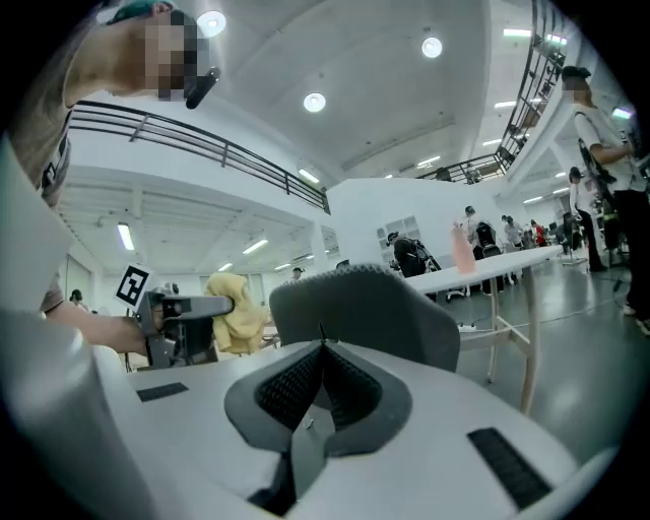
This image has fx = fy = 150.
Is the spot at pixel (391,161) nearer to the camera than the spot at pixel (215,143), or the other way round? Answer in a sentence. Between the spot at pixel (215,143) and the spot at pixel (391,161), the one more in the foreground is the spot at pixel (215,143).
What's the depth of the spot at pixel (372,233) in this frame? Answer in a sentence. The distance from the camera to the spot at pixel (372,233) comes out to 3.7m.
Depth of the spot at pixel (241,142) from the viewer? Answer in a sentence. The z-distance from the camera to the spot at pixel (241,142) is 2.5m.
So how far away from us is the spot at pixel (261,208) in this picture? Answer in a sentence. The estimated depth of the spot at pixel (261,208) from the camera is 2.6m.
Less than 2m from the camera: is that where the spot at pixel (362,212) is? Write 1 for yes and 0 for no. 0
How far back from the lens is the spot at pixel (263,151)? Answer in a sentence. From where the picture was taken, the spot at pixel (263,151) is about 3.1m away.
